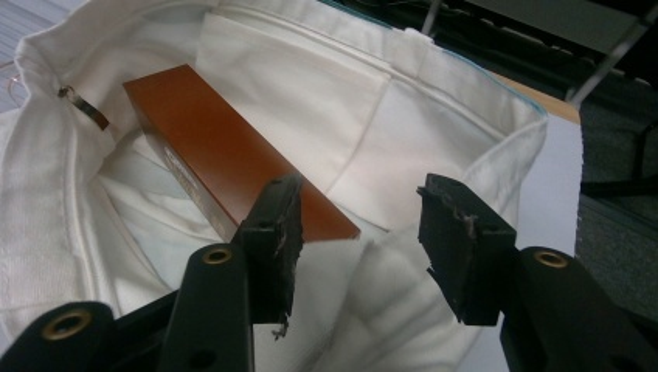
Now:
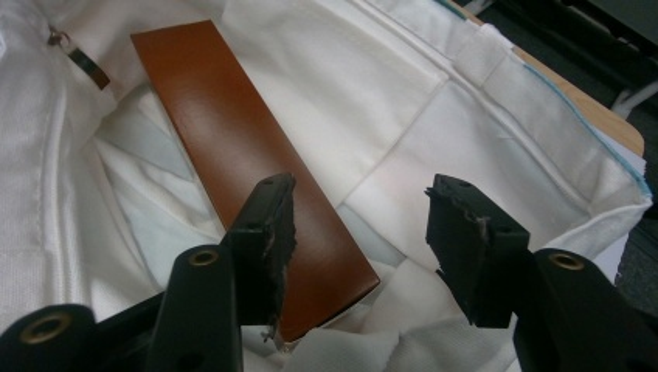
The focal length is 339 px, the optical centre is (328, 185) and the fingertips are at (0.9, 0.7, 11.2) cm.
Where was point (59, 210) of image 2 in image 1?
[81, 223]
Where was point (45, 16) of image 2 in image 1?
[55, 73]
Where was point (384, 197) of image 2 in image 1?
[359, 187]
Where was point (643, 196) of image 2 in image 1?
[542, 116]
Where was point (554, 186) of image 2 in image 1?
[487, 135]
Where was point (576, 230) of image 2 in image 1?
[493, 150]
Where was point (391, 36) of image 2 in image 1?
[337, 53]
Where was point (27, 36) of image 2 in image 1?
[44, 88]
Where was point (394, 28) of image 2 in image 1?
[338, 47]
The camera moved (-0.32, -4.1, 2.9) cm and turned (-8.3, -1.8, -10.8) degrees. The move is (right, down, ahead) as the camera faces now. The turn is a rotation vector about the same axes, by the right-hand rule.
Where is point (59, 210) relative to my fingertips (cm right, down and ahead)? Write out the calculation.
Match in image 1: (81, 223)
Lens distortion: small
Corrected for the turn = (81, 223) rotated by (8.3, 1.8, 10.8) degrees = (98, 129)
Shift in y = 129 - 210 = -81 px
Pixels from centre = 129 - 185 = -56 px
Depth = (focal length * move down - pixels from centre * move ahead) / shift = (339 * (-4.1) - (-56) * 2.9) / (-81) = (-1389.9 - (-162.4)) / (-81) = -1227.5 / (-81) = 15.2 cm
Right of the camera = (x - centre x) * depth / focal length = (59 - 328) * 15.2 / 339 = -12.1 cm
Down from the camera = (y - centre y) * depth / focal length = (210 - 185) * 15.2 / 339 = 1.1 cm
From the fingertips = (right, down, depth) - fingertips = (-12.1, 1.1, 15.2) - (0.9, 0.7, 11.2) = (-13.0, 0.4, 4.0) cm
Between the fingers? no
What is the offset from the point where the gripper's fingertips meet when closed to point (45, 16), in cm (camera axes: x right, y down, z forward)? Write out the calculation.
Match in image 1: (55, 73)
Lens distortion: small
Corrected for the turn = (55, 73) rotated by (8.3, 1.8, 10.8) degrees = (85, -33)
Shift in y = -33 - 16 = -49 px
Pixels from centre = -33 - 185 = -218 px
Depth = (focal length * move down - pixels from centre * move ahead) / shift = (339 * (-4.1) - (-218) * 2.9) / (-49) = (-1389.9 - (-632.2)) / (-49) = -757.7 / (-49) = 15.5 cm
Right of the camera ≈ -13.1 cm
Down from the camera ≈ -7.8 cm
From the fingertips = (right, down, depth) - fingertips = (-13.1, -7.8, 15.5) - (0.9, 0.7, 11.2) = (-14.0, -8.5, 4.3) cm
Between the fingers? no
